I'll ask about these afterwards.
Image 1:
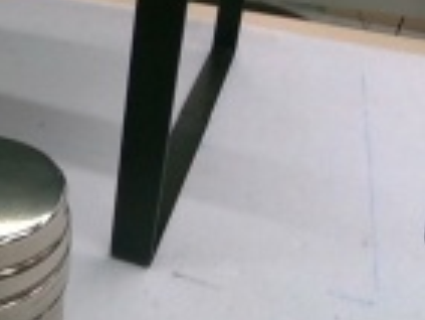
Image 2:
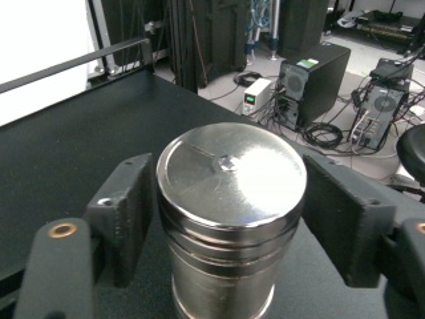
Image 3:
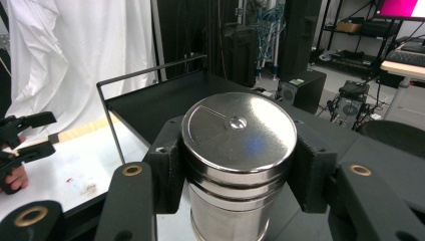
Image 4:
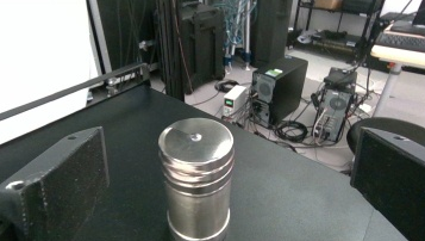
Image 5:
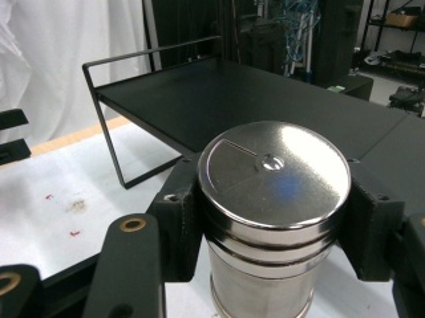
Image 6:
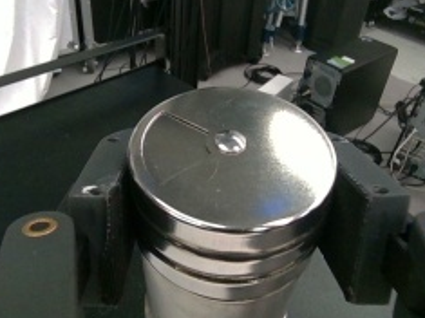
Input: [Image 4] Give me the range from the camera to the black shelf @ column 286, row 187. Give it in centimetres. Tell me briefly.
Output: That's 21.4 cm.
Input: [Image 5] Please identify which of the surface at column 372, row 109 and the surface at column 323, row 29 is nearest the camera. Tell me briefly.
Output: The surface at column 372, row 109 is nearer.
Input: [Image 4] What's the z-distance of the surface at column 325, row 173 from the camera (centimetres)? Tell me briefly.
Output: Depth: 22.8 cm.
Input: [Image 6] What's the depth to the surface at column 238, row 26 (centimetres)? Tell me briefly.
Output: 195.2 cm.
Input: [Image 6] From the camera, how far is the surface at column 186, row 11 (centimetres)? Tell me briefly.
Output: Estimated at 137.7 cm.
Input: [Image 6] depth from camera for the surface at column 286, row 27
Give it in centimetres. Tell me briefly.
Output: The camera is 239.1 cm from the surface at column 286, row 27.
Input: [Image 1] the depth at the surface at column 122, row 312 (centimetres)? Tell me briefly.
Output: Estimated at 21.5 cm.
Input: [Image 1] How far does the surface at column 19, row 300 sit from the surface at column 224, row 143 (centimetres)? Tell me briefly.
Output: Roughly 20.4 cm.
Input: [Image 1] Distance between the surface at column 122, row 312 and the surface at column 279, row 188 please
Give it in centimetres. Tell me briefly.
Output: About 10.3 cm.
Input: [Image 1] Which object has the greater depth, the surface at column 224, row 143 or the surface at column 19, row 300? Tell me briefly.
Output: Probably the surface at column 224, row 143.
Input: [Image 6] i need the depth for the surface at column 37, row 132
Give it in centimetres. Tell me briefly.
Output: I'd say 27.4 cm.
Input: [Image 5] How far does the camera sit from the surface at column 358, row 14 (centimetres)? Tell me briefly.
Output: Around 208.5 cm.
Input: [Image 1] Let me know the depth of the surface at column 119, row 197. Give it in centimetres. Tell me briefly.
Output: 22.1 cm from the camera.
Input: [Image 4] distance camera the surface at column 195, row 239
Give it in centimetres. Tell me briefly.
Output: Estimated at 15.8 cm.
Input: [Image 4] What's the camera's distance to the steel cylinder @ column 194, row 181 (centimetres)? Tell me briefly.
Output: It's about 12.9 cm away.
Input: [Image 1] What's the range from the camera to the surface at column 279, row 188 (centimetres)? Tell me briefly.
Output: The depth is 29.4 cm.
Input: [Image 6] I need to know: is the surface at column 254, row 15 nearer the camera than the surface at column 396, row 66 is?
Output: yes
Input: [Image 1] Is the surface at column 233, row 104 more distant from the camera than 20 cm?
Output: yes
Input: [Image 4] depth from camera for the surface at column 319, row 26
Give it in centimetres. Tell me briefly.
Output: Maybe 291.9 cm.
